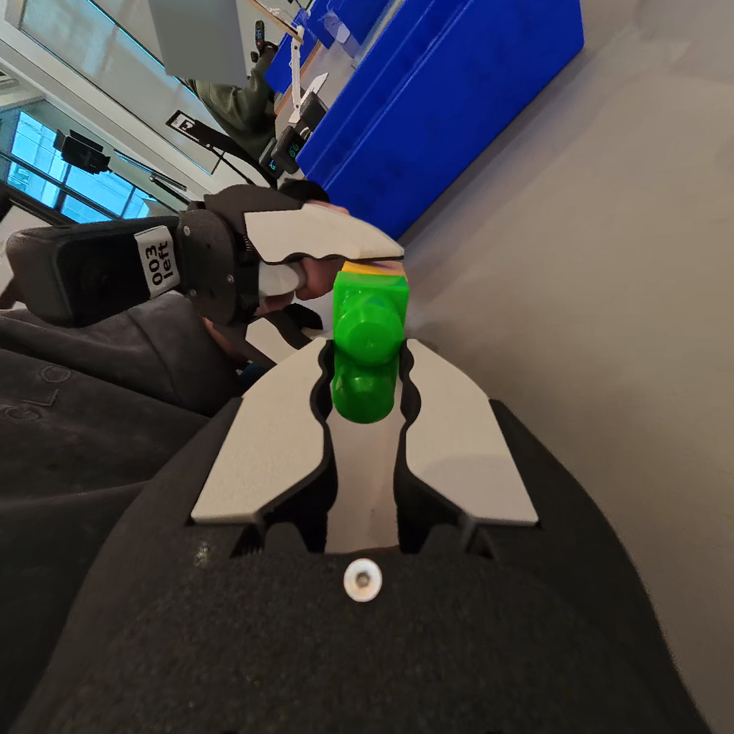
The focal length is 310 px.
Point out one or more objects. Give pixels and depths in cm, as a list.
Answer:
- blue bins (437, 119): 28.1 cm
- green block (367, 349): 12.1 cm

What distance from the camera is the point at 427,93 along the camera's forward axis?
0.263 metres

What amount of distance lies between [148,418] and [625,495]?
1.396ft

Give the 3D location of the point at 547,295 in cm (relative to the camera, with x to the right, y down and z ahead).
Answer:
(12.2, -4.8, 20.8)

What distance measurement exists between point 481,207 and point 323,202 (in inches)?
6.96

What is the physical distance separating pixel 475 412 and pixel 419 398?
0.65 inches

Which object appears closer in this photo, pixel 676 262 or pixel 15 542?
pixel 676 262

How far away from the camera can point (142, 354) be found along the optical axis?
37.6cm

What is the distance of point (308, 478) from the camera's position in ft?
0.227

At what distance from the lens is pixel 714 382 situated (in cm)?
13.7

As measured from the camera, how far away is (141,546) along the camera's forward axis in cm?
5.7

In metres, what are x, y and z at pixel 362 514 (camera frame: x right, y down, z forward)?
(-0.003, 0.117, 0.245)

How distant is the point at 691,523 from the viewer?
0.413 ft

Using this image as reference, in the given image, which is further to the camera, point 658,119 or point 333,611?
point 658,119

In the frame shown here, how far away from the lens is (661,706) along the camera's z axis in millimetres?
41

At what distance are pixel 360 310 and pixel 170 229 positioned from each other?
0.163 m

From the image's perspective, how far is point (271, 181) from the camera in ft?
6.209
